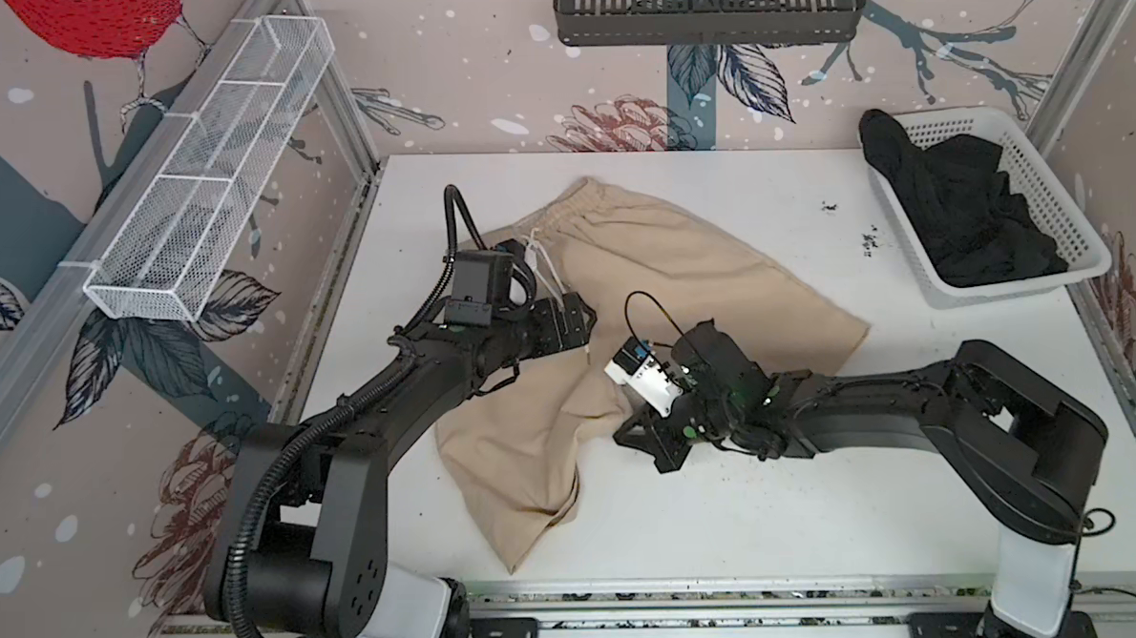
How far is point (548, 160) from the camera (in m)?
1.24
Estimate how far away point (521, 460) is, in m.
0.87
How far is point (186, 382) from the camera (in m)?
0.82
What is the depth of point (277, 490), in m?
0.45
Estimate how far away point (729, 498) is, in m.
0.86
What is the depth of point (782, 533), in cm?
84.6
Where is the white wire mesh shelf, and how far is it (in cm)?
(235, 111), 85.9 cm
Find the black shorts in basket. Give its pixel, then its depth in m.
(957, 193), 1.100 m
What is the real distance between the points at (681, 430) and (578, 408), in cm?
16.3
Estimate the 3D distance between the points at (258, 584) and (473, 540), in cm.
41.4
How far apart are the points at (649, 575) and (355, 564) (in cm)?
44.8
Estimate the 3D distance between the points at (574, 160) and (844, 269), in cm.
51.1
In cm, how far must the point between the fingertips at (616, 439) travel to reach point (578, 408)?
6.2
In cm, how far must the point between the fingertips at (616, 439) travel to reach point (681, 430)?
11.9
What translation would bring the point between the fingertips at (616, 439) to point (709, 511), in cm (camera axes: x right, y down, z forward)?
11.5, 8.3, -1.7
